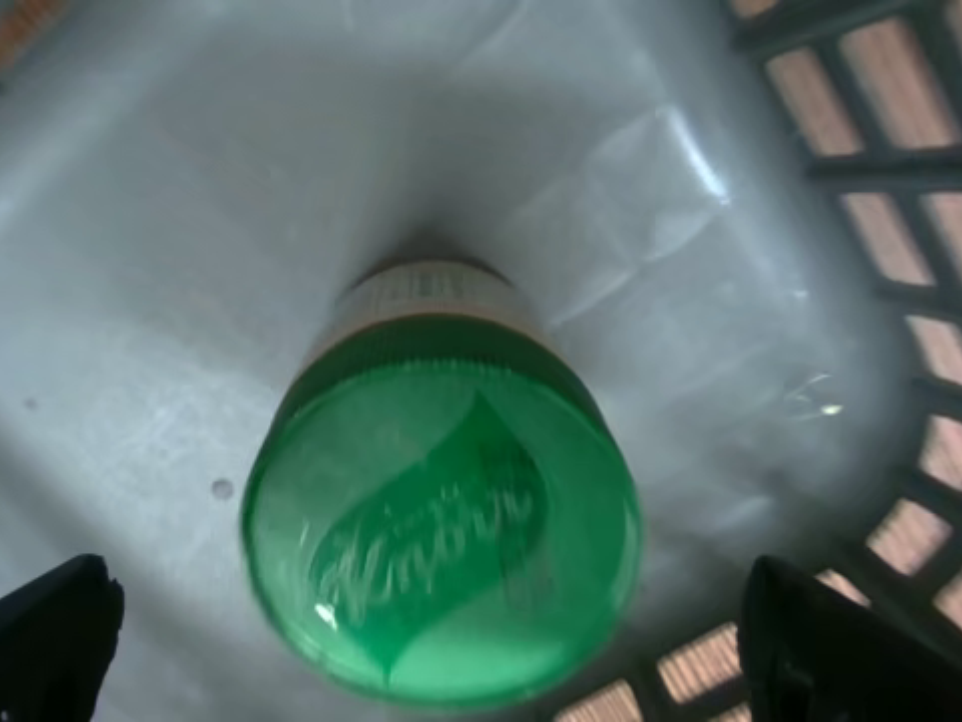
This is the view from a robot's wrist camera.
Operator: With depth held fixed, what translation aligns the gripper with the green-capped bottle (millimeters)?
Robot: right by 7 mm, then up by 9 mm
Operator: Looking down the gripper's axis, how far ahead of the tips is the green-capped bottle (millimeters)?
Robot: 8 mm
